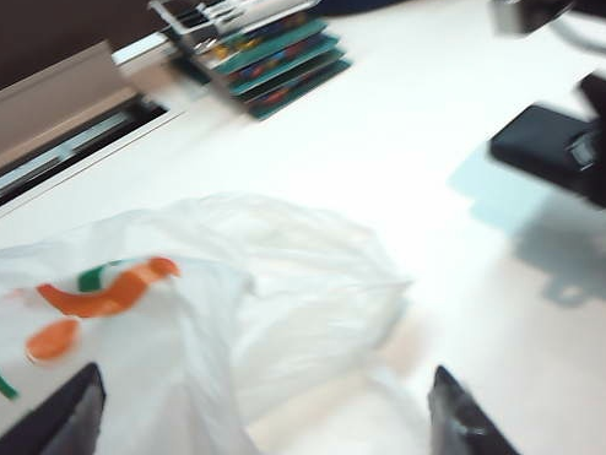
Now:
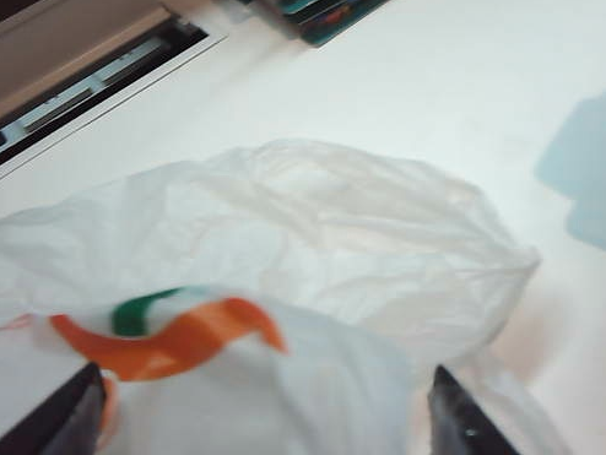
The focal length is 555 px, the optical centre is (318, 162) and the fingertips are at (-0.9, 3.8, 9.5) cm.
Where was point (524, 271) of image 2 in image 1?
[398, 286]
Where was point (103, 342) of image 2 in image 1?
[72, 298]
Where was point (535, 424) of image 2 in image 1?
[403, 403]
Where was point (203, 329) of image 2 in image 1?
[135, 278]
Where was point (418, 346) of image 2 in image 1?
[317, 343]
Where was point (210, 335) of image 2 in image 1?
[141, 282]
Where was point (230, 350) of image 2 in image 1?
[152, 289]
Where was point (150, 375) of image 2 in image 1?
[102, 314]
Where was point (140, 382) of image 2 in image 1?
[96, 317]
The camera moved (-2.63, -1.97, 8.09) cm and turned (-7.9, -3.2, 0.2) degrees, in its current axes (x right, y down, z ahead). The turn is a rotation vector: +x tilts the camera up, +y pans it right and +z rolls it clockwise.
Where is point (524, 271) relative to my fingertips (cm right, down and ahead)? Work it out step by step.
In image 1: (398, 286)
Lens distortion: small
Corrected for the turn = (398, 286) rotated by (7.9, 3.2, -0.2) degrees = (428, 208)
Shift in x = 428 - 524 = -96 px
Pixels from centre = 428 - 318 = 110 px
Depth = (focal length * move right - pixels from centre * move ahead) / shift = (555 * (-2.63) - 110 * 8.09) / (-96) = (-1459.65 - 889.9) / (-96) = -2349.55 / (-96) = 24.5 cm
Right of the camera = (x - centre x) * depth / focal length = (524 - 318) * 24.5 / 555 = 9.1 cm
Down from the camera = (y - centre y) * depth / focal length = (271 - 162) * 24.5 / 555 = 4.8 cm
Offset = (right, down, depth) - fingertips = (9.1, 4.8, 24.5) - (-0.9, 3.8, 9.5) = (10.0, 1.0, 15.0) cm
Is that point where the fingertips would close? no
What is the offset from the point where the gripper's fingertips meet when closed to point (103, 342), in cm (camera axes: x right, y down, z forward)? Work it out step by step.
In image 1: (72, 298)
Lens distortion: small
Corrected for the turn = (72, 298) rotated by (7.9, 3.2, -0.2) degrees = (114, 218)
Shift in y = 218 - 342 = -124 px
Pixels from centre = 218 - 162 = 56 px
Depth = (focal length * move down - pixels from centre * move ahead) / shift = (555 * (-1.97) - 56 * 8.09) / (-124) = (-1093.35 - 453.04) / (-124) = -1546.39 / (-124) = 12.5 cm
Right of the camera = (x - centre x) * depth / focal length = (103 - 318) * 12.5 / 555 = -4.8 cm
Down from the camera = (y - centre y) * depth / focal length = (342 - 162) * 12.5 / 555 = 4.1 cm
Offset = (right, down, depth) - fingertips = (-4.8, 4.1, 12.5) - (-0.9, 3.8, 9.5) = (-3.9, 0.3, 3.0) cm
Is that point where the fingertips would close? no
